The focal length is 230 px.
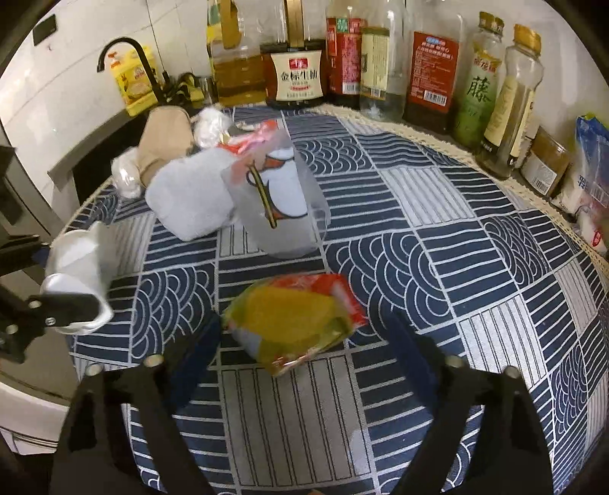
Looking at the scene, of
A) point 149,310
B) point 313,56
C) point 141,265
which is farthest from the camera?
point 313,56

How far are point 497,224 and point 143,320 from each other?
11.79 inches

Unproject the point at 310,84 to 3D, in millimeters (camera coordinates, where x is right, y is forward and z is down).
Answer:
(13, 269, -238)

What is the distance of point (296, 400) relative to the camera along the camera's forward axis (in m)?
0.104

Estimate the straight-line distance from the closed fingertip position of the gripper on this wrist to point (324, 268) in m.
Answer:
0.035

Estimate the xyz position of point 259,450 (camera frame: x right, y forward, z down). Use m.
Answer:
(-0.022, 0.087, 0.103)

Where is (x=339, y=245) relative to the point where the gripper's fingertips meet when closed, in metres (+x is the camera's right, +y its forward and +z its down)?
(0.024, 0.028, -0.042)

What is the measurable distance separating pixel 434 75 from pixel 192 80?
20.91 inches

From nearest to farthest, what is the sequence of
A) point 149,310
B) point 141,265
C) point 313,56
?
point 149,310, point 141,265, point 313,56

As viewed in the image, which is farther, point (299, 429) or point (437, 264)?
point (437, 264)

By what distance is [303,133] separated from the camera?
0.832ft

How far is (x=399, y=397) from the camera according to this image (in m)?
0.099

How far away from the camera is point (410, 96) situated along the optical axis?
234 mm

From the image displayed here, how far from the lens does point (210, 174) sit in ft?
0.466

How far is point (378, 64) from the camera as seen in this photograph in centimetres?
20.0

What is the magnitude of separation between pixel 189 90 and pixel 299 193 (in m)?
0.542

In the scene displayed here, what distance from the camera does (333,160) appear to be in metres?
0.215

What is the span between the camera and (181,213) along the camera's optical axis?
148 millimetres

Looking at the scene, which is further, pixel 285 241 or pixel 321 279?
pixel 285 241

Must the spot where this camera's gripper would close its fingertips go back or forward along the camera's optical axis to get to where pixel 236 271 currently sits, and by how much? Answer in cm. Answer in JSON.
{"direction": "forward", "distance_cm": 2.2}

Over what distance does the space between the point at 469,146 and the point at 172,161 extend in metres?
0.332

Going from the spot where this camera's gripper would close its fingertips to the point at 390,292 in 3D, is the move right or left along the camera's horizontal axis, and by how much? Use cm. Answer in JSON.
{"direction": "right", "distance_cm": 5.3}

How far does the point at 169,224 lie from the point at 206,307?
69mm

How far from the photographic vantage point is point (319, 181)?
0.647ft

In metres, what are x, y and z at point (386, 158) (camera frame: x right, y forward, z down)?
(0.086, 0.213, -0.095)

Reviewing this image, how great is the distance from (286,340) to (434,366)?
2.62 inches

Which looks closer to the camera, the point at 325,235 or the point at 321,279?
the point at 321,279
